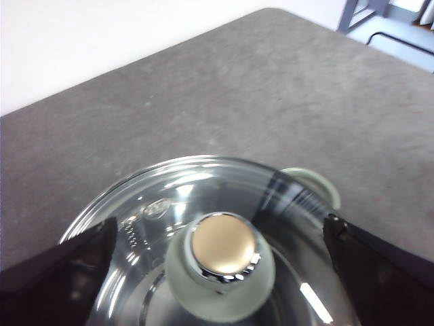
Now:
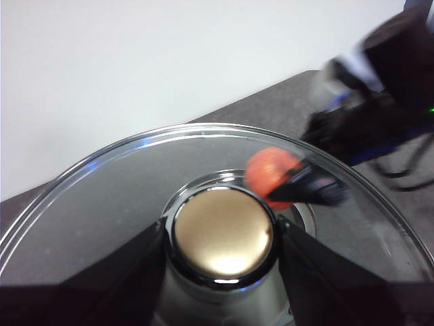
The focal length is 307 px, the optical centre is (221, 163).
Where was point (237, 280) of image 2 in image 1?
moved
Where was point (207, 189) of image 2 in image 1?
moved
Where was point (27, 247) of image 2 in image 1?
out of view
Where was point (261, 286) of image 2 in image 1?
moved
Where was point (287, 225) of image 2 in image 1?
on the gripper
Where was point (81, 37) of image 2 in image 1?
out of view
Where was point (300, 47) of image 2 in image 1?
out of view
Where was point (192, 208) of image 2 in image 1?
moved
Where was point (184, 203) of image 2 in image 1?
moved
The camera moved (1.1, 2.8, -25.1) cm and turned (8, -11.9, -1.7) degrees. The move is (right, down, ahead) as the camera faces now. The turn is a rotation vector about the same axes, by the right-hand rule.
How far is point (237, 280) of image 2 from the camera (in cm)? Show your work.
Match in image 1: it moved, so can't triangulate
Depth by eye: about 10.0 cm
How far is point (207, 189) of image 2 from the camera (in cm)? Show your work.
Match in image 1: it moved, so can't triangulate
Depth by eye: about 12.3 cm
